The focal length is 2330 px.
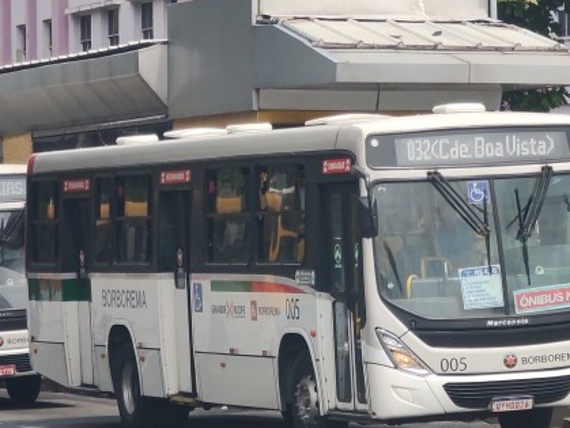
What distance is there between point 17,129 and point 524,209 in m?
18.2

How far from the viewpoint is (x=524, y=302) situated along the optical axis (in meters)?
19.4

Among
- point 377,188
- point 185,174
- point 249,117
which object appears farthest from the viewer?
point 249,117

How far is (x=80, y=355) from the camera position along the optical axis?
84.6 feet

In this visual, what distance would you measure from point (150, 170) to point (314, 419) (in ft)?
14.4

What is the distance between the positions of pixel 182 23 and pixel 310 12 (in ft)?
7.86

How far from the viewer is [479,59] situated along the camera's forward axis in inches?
1074

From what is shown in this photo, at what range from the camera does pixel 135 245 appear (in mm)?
24097

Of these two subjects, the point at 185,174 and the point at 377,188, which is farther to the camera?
the point at 185,174

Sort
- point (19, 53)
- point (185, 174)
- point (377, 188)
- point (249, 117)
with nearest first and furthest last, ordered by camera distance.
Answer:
point (377, 188)
point (185, 174)
point (249, 117)
point (19, 53)

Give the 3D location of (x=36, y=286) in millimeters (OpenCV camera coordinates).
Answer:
(-2898, 840, 27137)

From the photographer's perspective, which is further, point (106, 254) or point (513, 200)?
point (106, 254)

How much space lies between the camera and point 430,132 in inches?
779

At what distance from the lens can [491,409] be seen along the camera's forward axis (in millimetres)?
19286

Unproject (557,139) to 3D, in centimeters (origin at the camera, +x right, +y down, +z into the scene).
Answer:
(234, -64, 2001)

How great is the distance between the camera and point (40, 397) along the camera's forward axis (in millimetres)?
32651

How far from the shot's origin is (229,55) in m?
29.0

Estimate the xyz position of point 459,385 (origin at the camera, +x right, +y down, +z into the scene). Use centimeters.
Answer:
(144, 142, 1920)

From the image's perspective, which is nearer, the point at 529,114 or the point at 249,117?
the point at 529,114

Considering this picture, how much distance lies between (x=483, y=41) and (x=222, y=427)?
6063mm

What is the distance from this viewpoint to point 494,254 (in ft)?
63.7

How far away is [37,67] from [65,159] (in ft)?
30.7

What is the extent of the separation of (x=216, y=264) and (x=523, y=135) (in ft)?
12.1
